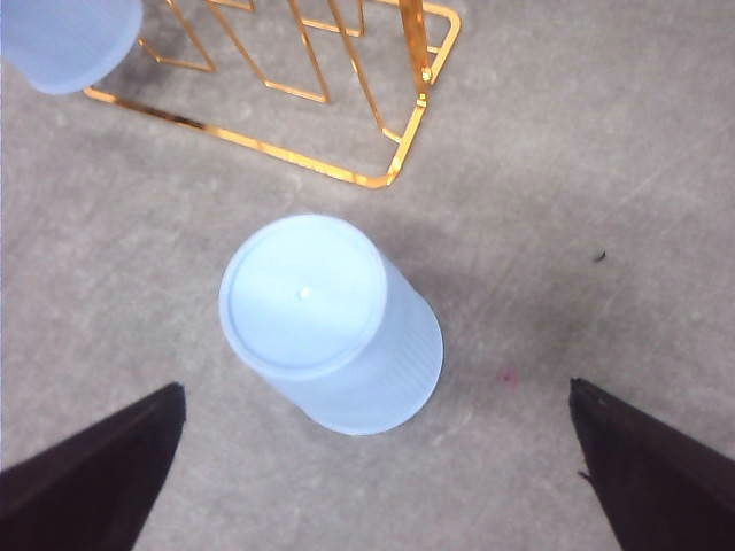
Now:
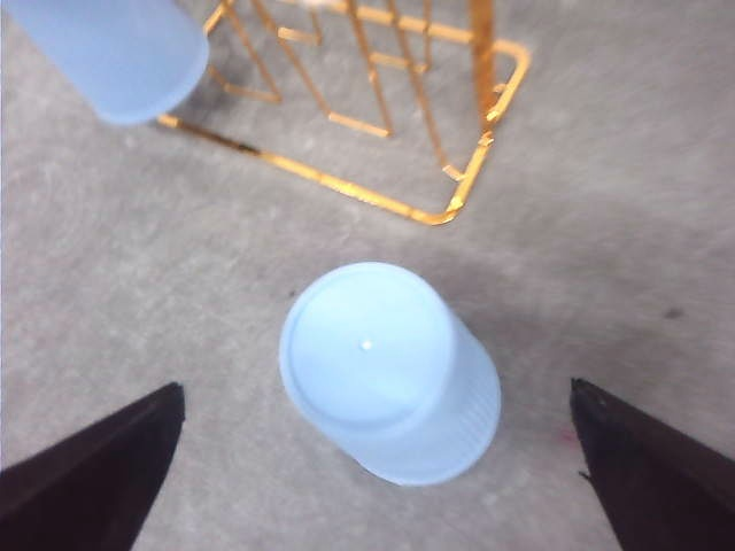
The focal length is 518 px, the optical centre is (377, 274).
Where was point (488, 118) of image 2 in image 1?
[424, 81]
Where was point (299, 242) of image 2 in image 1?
[242, 212]
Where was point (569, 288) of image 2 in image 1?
[504, 241]
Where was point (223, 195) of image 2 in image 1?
[161, 169]
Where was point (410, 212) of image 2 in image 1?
[352, 177]
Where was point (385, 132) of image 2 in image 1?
[323, 98]
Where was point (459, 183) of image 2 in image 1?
[399, 145]
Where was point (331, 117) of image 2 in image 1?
[267, 85]
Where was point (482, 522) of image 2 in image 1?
[432, 464]
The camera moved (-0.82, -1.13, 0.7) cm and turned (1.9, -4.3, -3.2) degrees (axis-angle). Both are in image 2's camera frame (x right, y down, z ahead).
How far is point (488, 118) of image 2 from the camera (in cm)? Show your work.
In image 1: (424, 81)
Lens distortion: small
Corrected for the turn = (424, 81) rotated by (-1.9, 4.3, 3.2) degrees = (473, 102)
Shift in y = 102 - 118 = -16 px
Pixels from centre = 102 - 274 = -172 px
Depth = (focal length * move down - pixels from centre * move ahead) / shift = (518 * (-1.13) - (-172) * 0.7) / (-16) = (-585.34 - (-120.4)) / (-16) = -464.94 / (-16) = 29.1 cm
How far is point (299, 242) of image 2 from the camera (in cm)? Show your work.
In image 1: (242, 212)
Lens distortion: small
Corrected for the turn = (242, 212) rotated by (-1.9, 4.3, 3.2) degrees = (286, 224)
Shift in y = 224 - 242 = -18 px
Pixels from centre = 224 - 274 = -50 px
Depth = (focal length * move down - pixels from centre * move ahead) / shift = (518 * (-1.13) - (-50) * 0.7) / (-18) = (-585.34 - (-35)) / (-18) = -550.34 / (-18) = 30.6 cm
